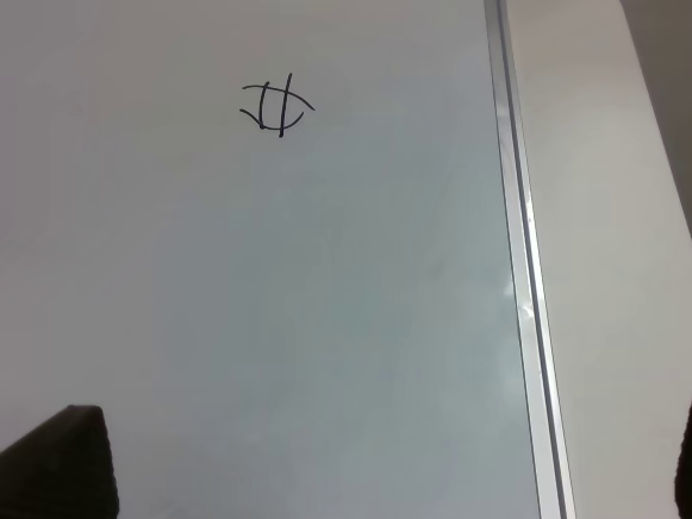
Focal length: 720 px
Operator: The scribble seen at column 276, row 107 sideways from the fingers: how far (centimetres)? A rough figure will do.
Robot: 7 centimetres left or so.
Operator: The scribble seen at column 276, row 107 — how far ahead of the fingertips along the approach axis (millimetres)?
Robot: Roughly 439 millimetres ahead of the tips.
